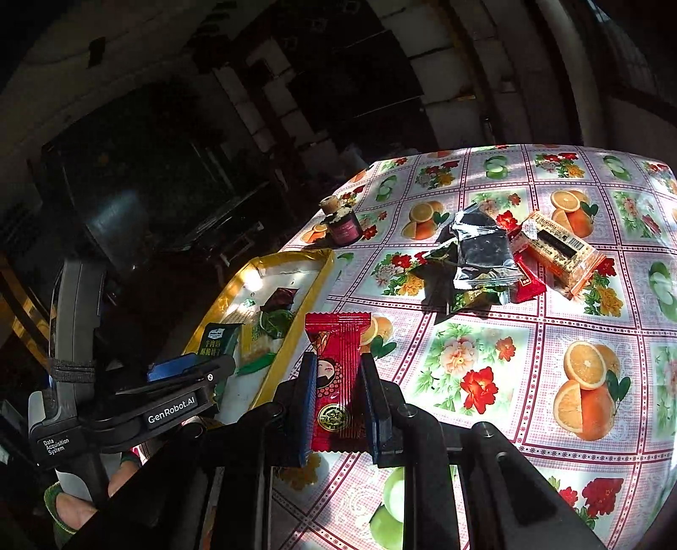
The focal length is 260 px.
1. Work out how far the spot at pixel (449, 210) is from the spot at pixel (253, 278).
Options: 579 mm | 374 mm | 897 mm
374 mm
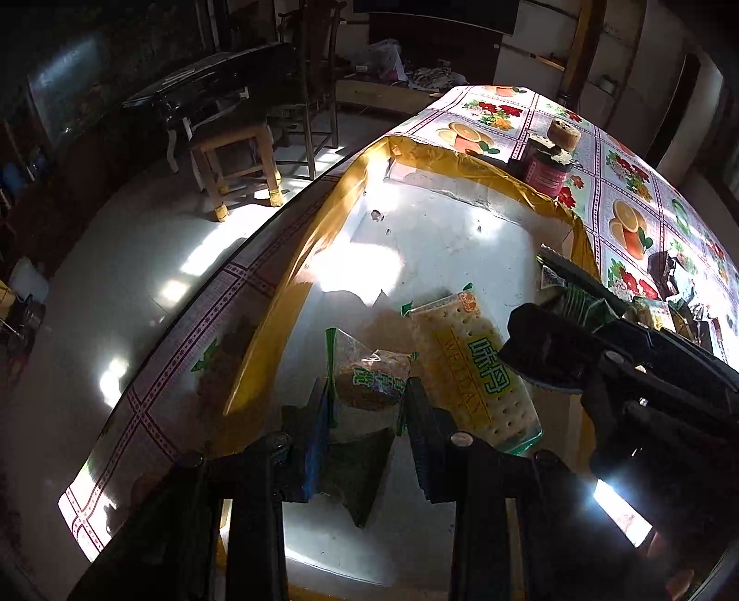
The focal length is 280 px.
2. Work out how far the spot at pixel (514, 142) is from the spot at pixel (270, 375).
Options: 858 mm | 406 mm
406 mm
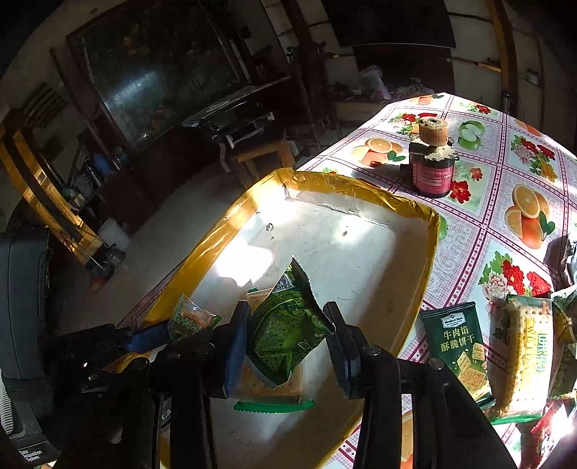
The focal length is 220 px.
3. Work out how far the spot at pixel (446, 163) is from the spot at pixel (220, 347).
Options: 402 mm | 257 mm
257 mm
